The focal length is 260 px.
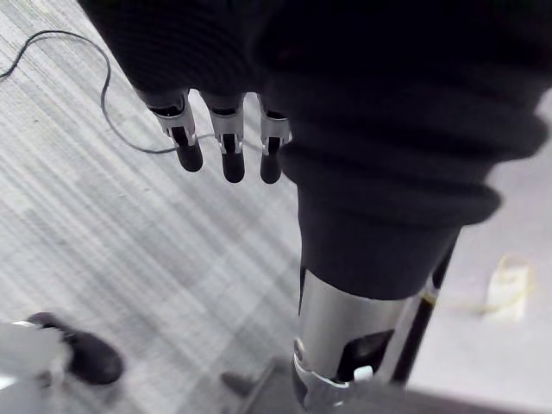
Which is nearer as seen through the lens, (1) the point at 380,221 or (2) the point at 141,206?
(1) the point at 380,221

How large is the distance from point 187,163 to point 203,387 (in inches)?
21.78

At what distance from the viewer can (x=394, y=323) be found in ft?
0.298

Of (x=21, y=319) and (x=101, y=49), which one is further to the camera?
(x=101, y=49)

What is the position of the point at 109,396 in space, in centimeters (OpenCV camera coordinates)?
(-32.6, 34.1, 48.1)

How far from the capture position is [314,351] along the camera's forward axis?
105 mm

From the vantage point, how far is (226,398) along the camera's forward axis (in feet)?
1.863

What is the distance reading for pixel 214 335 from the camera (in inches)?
23.02

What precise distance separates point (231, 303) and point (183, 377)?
17.2cm

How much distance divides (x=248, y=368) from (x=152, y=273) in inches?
12.22

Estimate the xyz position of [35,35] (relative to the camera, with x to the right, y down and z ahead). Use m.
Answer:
(-0.609, -0.437, 0.623)

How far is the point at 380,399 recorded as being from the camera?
8.06 inches

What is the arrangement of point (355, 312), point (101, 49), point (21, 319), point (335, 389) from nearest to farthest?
point (355, 312) → point (335, 389) → point (21, 319) → point (101, 49)

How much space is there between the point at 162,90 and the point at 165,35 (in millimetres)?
25

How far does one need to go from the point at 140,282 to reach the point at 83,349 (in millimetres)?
145

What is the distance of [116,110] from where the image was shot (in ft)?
2.140

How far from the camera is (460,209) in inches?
2.44

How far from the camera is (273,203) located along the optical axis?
0.747 metres

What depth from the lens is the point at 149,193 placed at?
2.046ft

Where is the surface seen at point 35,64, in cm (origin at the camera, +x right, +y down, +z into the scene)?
(-58.6, -35.3, 60.4)

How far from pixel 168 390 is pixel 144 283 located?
0.220 meters

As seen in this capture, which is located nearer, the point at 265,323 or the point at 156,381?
the point at 156,381

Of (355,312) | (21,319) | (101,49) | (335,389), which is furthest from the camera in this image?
(101,49)
